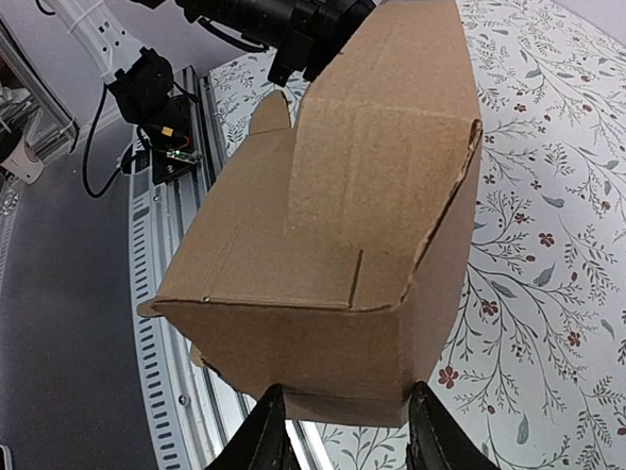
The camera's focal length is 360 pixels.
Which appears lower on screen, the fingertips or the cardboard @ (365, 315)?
The fingertips.
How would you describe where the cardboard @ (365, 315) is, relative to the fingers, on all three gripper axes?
0.4 centimeters right, 3.6 centimeters up and 0.4 centimeters back.
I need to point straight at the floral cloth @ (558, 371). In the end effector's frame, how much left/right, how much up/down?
18.9 centimeters right and 14.7 centimeters down.
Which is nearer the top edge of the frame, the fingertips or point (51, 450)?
The fingertips.
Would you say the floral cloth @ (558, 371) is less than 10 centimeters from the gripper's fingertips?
No.
